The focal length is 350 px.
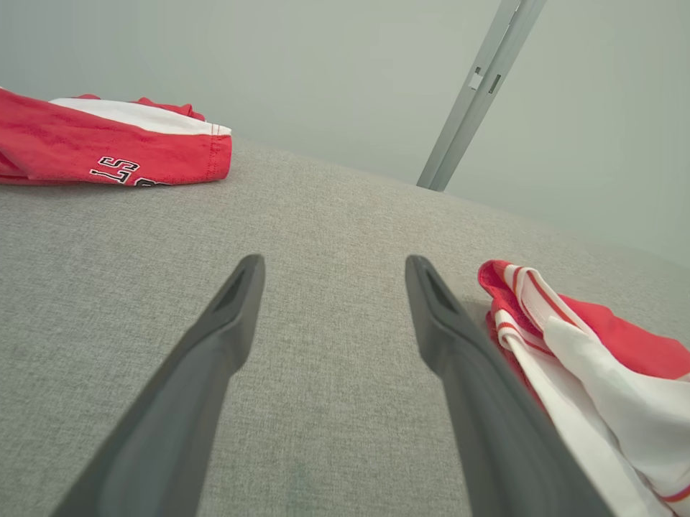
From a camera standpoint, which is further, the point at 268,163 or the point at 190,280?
the point at 268,163

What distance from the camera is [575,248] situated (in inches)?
17.34

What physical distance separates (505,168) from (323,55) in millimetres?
433

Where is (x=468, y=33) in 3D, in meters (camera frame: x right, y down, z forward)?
(0.207, -0.379, 0.585)

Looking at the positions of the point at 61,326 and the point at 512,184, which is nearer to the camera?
the point at 61,326

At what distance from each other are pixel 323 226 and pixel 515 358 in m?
0.172

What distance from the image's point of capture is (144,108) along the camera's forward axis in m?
0.287

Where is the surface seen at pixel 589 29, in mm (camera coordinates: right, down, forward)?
(411, -386, 584)

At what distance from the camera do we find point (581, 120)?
681mm

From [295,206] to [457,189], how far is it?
54.6 centimetres

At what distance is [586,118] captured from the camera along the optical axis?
0.678 metres

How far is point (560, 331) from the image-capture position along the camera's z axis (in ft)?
0.800

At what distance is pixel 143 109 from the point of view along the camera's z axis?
0.286 meters

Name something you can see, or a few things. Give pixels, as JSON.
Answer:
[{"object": "garment", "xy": [619, 359]}]

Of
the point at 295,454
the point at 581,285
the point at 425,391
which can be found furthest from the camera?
the point at 581,285

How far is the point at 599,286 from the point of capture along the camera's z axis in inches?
14.85

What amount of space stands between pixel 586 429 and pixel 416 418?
0.111m

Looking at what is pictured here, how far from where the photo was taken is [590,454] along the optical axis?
8.18 inches
